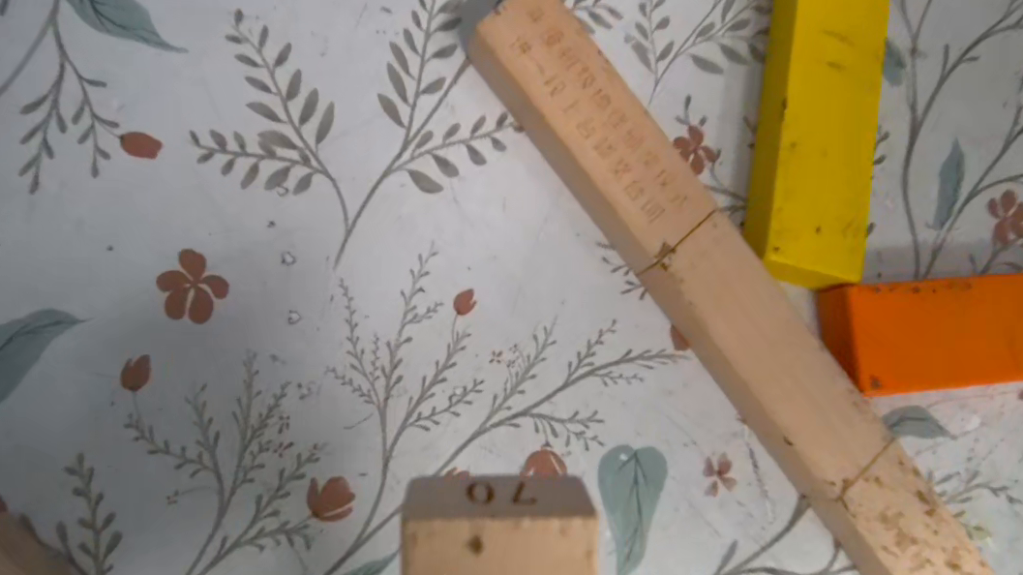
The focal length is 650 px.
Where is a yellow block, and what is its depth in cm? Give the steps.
Position in the image: (823, 76)
Endpoints: (760, 110), (877, 122)
Span in pixels = √((877 − 760)² + (122 − 110)²) = 118 px
Actual span ≈ 3.2 cm
Depth = focal length × actual span ÷ span in pixels = 650 × 3.2 ÷ 118 = 17.6 cm
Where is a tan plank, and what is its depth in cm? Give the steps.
Position in the image: (538, 60)
Endpoints: (724, 390), (807, 326)
Span in pixels = √((807 − 724)² + (390 − 326)²) = 105 px
Actual span ≈ 2.7 cm
Depth = focal length × actual span ÷ span in pixels = 650 × 2.7 ÷ 105 = 16.7 cm
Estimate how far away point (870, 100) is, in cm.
18.2
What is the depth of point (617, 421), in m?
0.17
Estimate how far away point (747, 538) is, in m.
0.18
